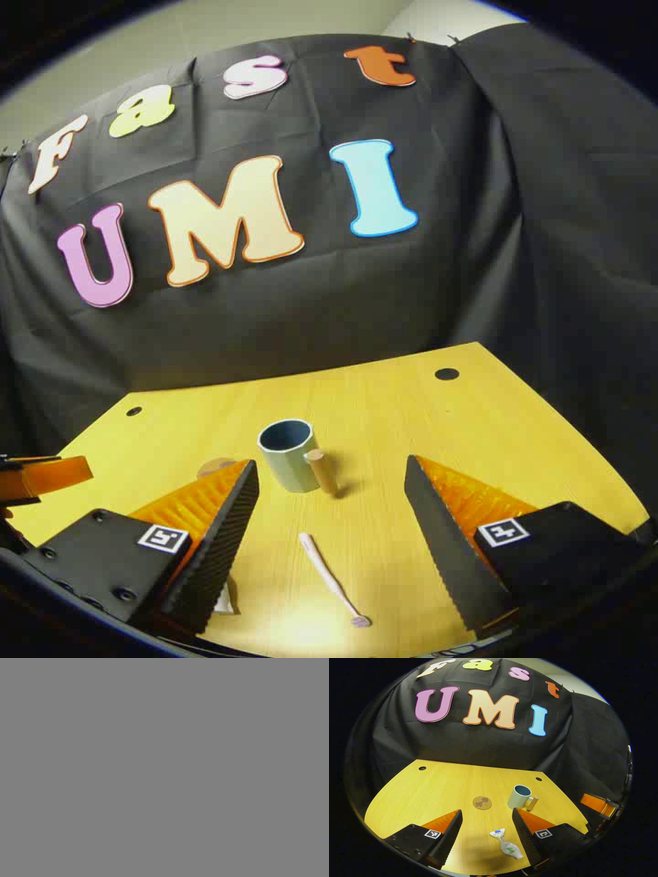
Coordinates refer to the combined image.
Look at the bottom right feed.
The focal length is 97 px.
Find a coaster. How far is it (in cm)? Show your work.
Pixel: (482, 802)
Endpoints: (472, 802), (492, 802)
Size in pixels = 492 - 472 = 20 px
Physical size ≈ 8.3 cm
Distance = focal length * physical size / size in pixels = 97 * 8.3 / 20 = 40.3 cm
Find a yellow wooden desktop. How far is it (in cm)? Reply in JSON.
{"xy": [430, 791], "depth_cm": 37.0}
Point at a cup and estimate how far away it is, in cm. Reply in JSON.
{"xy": [519, 797], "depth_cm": 33.4}
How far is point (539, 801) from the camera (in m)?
0.452
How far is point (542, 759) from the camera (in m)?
0.738
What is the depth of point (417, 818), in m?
0.230
